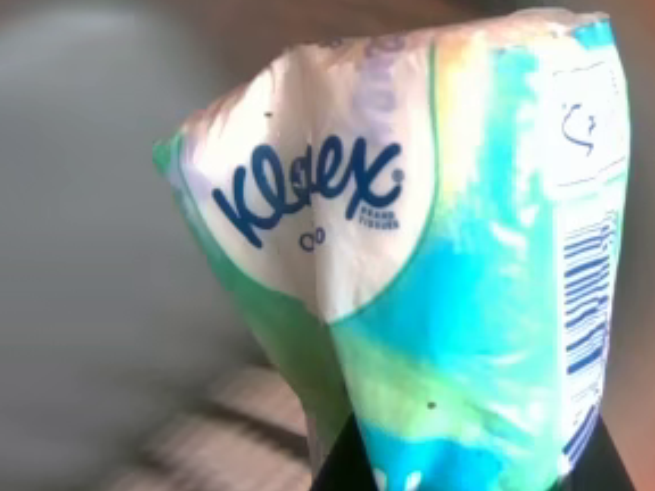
> Is the surface at (544, 476) nearer to the point the photo was taken from than the surface at (10, 403)? True or false?
True.
> Is the surface at (35, 246) nearer to the point the photo was taken from than the surface at (587, 142)? True or false?
False.
> Is the surface at (319, 364) nearer to the point the photo was taken from than the surface at (108, 453)? True or false?
True.
> I need to know: is the surface at (39, 348) over 20 in from the camera? True or false?
False.
